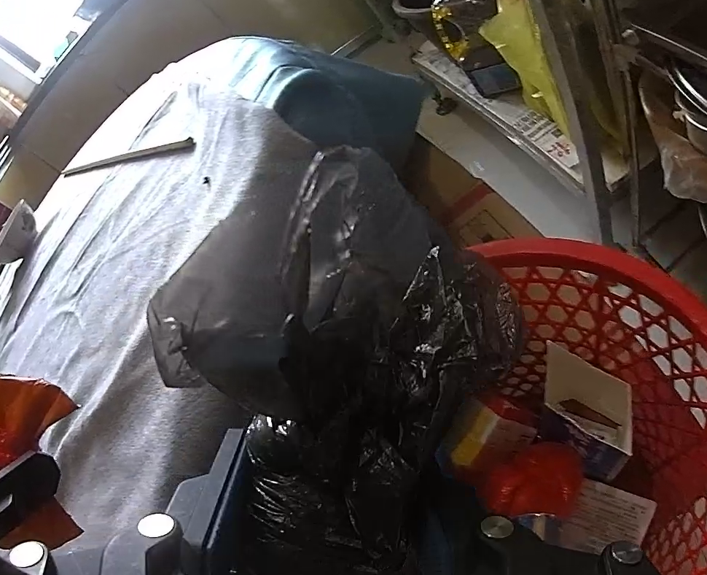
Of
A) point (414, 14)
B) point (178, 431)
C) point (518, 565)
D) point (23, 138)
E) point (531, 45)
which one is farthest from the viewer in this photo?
point (23, 138)

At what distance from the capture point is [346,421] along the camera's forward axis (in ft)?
0.292

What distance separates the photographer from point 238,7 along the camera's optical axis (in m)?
1.268

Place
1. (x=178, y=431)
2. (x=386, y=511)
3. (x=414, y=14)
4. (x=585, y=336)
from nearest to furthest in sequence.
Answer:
(x=386, y=511) → (x=178, y=431) → (x=585, y=336) → (x=414, y=14)

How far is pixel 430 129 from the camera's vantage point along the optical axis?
1.120 m

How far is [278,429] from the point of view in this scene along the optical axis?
0.314 ft

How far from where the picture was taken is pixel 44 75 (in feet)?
5.191

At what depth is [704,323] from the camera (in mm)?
136

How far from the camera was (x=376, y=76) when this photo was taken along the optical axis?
1.362 ft

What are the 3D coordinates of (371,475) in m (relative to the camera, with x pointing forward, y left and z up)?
(0.085, -0.004, -0.038)

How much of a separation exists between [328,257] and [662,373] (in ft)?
0.607

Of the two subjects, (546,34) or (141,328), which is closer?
(141,328)

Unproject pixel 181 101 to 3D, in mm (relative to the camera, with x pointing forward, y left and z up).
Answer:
(425, 179, 202)

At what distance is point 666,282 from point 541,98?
55.9cm

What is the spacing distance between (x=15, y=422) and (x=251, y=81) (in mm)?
294

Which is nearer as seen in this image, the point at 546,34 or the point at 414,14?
the point at 546,34

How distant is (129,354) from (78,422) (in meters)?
0.064

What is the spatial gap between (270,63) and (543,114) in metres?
0.518

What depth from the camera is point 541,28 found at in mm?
377

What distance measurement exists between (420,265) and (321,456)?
4.6 cm

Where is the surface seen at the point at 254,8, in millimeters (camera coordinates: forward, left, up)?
(1285, 316, 957)

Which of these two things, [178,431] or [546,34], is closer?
[178,431]

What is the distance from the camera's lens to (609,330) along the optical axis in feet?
0.651
